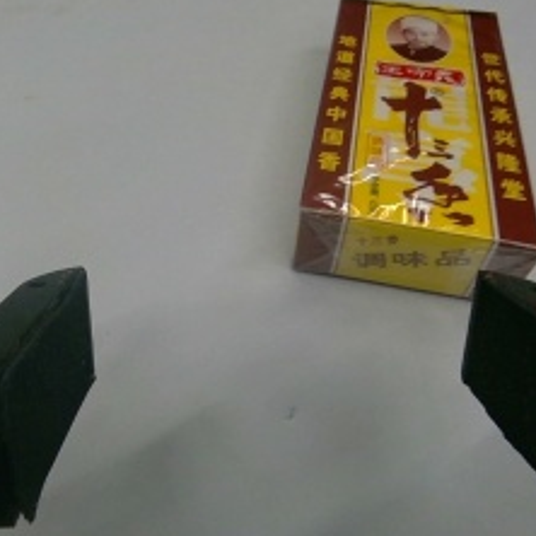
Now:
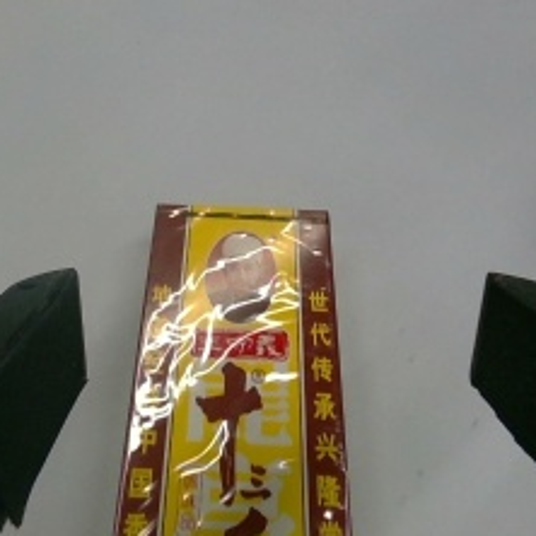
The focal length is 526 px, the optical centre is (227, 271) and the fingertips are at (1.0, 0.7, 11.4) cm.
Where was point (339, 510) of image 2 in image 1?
[519, 174]
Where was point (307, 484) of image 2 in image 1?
[488, 155]
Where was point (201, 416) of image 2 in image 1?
[386, 107]
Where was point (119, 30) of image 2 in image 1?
out of view
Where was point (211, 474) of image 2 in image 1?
[397, 138]
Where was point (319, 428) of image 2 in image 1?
[497, 126]
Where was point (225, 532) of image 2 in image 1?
[412, 172]
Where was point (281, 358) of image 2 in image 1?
[458, 84]
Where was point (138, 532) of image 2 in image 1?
[331, 163]
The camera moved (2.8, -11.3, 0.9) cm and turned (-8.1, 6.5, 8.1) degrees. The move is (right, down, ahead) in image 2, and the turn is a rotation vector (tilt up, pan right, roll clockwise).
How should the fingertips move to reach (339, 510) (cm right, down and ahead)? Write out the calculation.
Match in image 1: (519, 174)
Lens distortion: small
With the camera's turn undone = (519, 174) rotated by (8.1, -6.5, -8.1) degrees = (434, 66)
Disparity in y = 66 - 510 = -444 px
Pixels from centre = 66 - 271 = -205 px
Depth = (focal length × move down - pixels from centre × move ahead) / disparity = (526 × (-11.3) - (-205) × 0.9) / (-444) = (-5943.8 - (-184.5)) / (-444) = -5759.3 / (-444) = 13.0 cm
Right of the camera = (x - centre x) × depth / focal length = (339 - 227) × 13.0 / 526 = 2.8 cm
Down from the camera = (y - centre y) × depth / focal length = (510 - 271) × 13.0 / 526 = 5.9 cm
Offset = (right, down, depth) - fingertips = (2.8, 5.9, 13.0) - (1.0, 0.7, 11.4) = (1.8, 5.2, 1.6) cm
Would the fingertips close on that exact spot? no
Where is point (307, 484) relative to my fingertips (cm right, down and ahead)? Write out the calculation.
Match in image 1: (488, 155)
Lens distortion: small
With the camera's turn undone = (488, 155) rotated by (8.1, -6.5, -8.1) degrees = (404, 50)
Disparity in y = 50 - 484 = -434 px
Pixels from centre = 50 - 271 = -221 px
Depth = (focal length × move down - pixels from centre × move ahead) / disparity = (526 × (-11.3) - (-221) × 0.9) / (-434) = (-5943.8 - (-198.9)) / (-434) = -5744.9 / (-434) = 13.2 cm
Right of the camera = (x - centre x) × depth / focal length = (307 - 227) × 13.2 / 526 = 2.0 cm
Down from the camera = (y - centre y) × depth / focal length = (484 - 271) × 13.2 / 526 = 5.3 cm
Offset = (right, down, depth) - fingertips = (2.0, 5.3, 13.2) - (1.0, 0.7, 11.4) = (1.0, 4.6, 1.8) cm
Would the fingertips close on that exact spot? no
